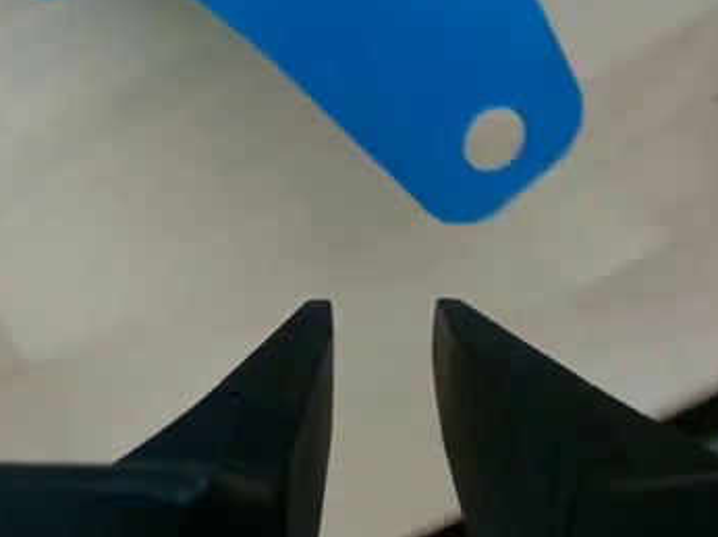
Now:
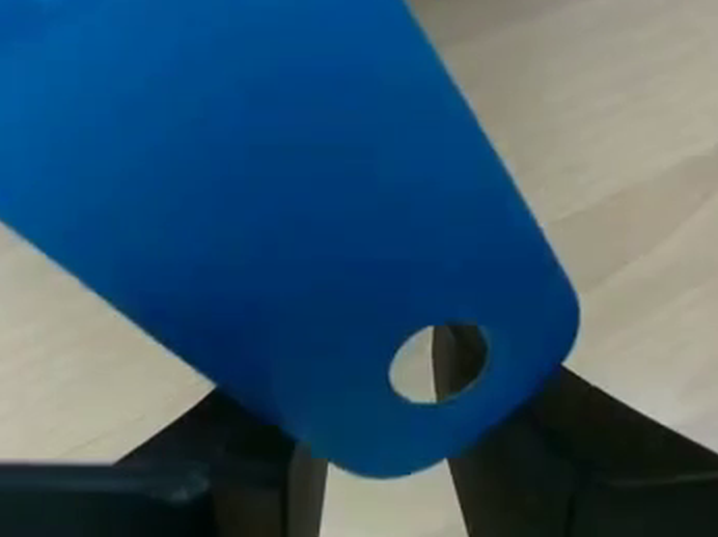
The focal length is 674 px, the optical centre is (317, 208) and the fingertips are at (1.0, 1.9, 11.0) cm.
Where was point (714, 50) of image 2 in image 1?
out of view
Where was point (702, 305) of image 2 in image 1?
[673, 153]
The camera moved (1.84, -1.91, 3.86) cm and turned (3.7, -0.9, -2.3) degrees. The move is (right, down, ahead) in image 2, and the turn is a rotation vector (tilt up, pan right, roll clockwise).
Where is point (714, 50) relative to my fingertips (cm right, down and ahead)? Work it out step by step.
Match in image 1: out of view, so can't triangulate
Estimated depth ≈ 12.8 cm
Right of the camera = (x − centre x) × depth ÷ focal length = (714 − 317) × 12.8 ÷ 674 = 7.5 cm
Down from the camera = (y − centre y) × depth ÷ focal length = (50 − 208) × 12.8 ÷ 674 = -3.0 cm
Offset = (right, down, depth) − fingertips = (7.5, -3.0, 12.8) − (1.0, 1.9, 11.0) = (6.5, -4.9, 1.8) cm
If I closed now, would that point be between the fingertips? no
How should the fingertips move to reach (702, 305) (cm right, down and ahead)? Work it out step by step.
Match in image 1: (673, 153)
Lens distortion: small
Corrected for the turn = (673, 153) rotated by (-3.7, 0.9, 2.3) degrees = (687, 211)
Parallax in y = 211 − 305 = -94 px
Pixels from centre = 211 − 208 = 3 px
Depth = (focal length × move down − pixels from centre × move ahead) ÷ parallax = (674 × (-1.91) − 3 × 3.86) ÷ (-94) = (-1287.34 − 11.58) ÷ (-94) = -1298.92 ÷ (-94) = 13.8 cm
Right of the camera = (x − centre x) × depth ÷ focal length = (702 − 317) × 13.8 ÷ 674 = 7.9 cm
Down from the camera = (y − centre y) × depth ÷ focal length = (305 − 208) × 13.8 ÷ 674 = 2.0 cm
Offset = (right, down, depth) − fingertips = (7.9, 2.0, 13.8) − (1.0, 1.9, 11.0) = (6.9, 0.1, 2.8) cm
If I closed now, would that point be between the fingertips? no
